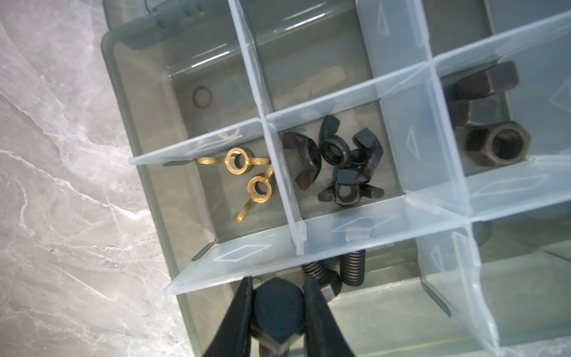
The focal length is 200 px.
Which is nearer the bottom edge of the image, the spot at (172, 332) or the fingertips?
The spot at (172, 332)

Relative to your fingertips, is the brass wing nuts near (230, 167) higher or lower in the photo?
Higher

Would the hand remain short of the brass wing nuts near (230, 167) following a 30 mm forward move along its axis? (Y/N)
Y

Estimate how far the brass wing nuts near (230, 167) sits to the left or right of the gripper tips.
Left 36 mm

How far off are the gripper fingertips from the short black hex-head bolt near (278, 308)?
19 mm

